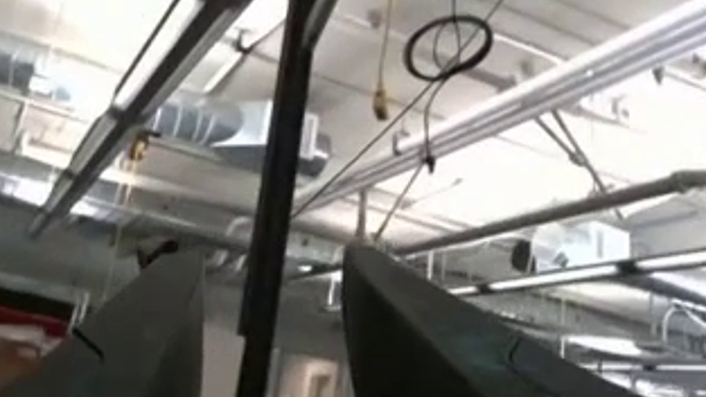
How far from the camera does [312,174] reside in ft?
13.715

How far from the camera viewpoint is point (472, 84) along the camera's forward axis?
332.3 centimetres

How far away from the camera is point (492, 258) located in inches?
189.33

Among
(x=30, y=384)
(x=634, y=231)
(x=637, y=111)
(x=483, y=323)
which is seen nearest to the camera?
(x=30, y=384)

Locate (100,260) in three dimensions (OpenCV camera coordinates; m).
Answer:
(-1.694, 0.422, 4.722)

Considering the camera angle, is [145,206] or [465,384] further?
[145,206]

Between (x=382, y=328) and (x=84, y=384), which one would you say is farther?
(x=382, y=328)

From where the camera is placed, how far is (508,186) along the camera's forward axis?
13.275 ft

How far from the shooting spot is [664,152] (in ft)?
11.531

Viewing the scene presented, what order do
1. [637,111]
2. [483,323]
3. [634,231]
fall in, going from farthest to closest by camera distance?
[634,231]
[637,111]
[483,323]

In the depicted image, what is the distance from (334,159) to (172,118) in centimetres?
104.5

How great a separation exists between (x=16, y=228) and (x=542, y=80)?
3367 mm

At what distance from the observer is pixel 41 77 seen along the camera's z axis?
139.46 inches

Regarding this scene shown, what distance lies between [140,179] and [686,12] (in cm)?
329.4

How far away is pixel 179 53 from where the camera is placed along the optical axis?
2.439 metres

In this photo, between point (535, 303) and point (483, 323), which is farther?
point (535, 303)

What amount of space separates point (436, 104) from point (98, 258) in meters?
2.543

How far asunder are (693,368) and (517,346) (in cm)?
528.9

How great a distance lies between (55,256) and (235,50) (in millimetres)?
2048

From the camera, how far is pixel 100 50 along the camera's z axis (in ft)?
11.759

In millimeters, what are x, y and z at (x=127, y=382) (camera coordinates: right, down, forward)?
(-20, 16, 63)

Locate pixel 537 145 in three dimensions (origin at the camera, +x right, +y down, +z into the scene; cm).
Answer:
(84.5, -25.5, 363.5)

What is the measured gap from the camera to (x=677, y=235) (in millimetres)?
4117
